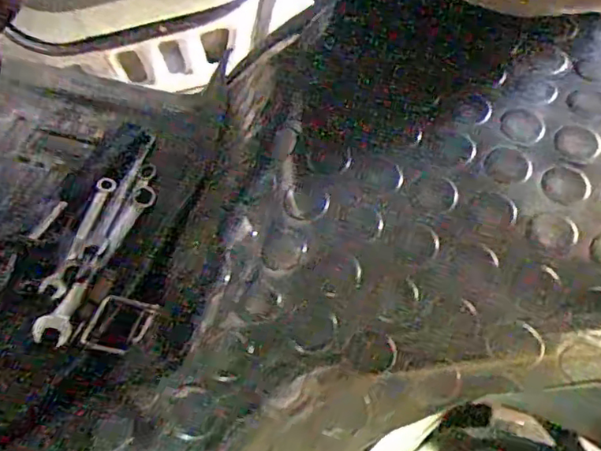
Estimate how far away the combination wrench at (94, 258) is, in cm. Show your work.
Edge pixels: (131, 191), (39, 342)
True size across the line of sight ≈ 15.6 cm
Size in pixels = √((131 - 39)² + (342 - 191)²) = 177 px
Focal length ≈ 570 px
Depth = focal length × true size / size in pixels = 570 × 15.6 / 177 = 50.2 cm
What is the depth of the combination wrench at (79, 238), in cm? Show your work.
Edge pixels: (115, 181), (51, 298)
True size across the line of sight ≈ 12.0 cm
Size in pixels = √((115 - 51)² + (298 - 181)²) = 133 px
Depth = focal length × true size / size in pixels = 570 × 12.0 / 133 = 51.4 cm
